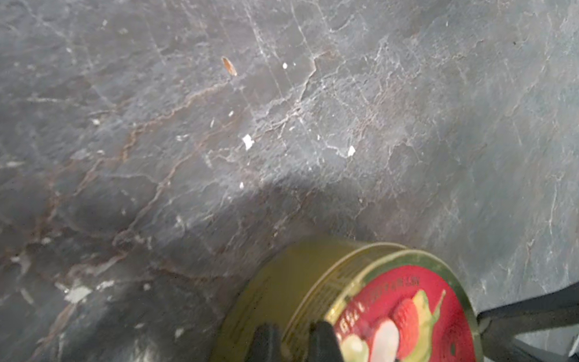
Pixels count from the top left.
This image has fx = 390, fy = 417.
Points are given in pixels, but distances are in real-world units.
The point at (x=278, y=242) and the point at (x=479, y=217) are 153 mm apart.
The estimated depth of the point at (x=479, y=217) from the camera is 241 mm.
The camera's distance to the point at (x=278, y=242) comes out to 146 mm.
The camera's distance to the point at (x=364, y=201) comes out to 175 mm.
The point at (x=341, y=130) has a depth from the camera of 164 mm.
The point at (x=518, y=59) has a depth from the camera of 279 mm.
The point at (x=478, y=163) appears at a camera distance of 240 mm.
The point at (x=139, y=196) is at a depth of 113 mm.
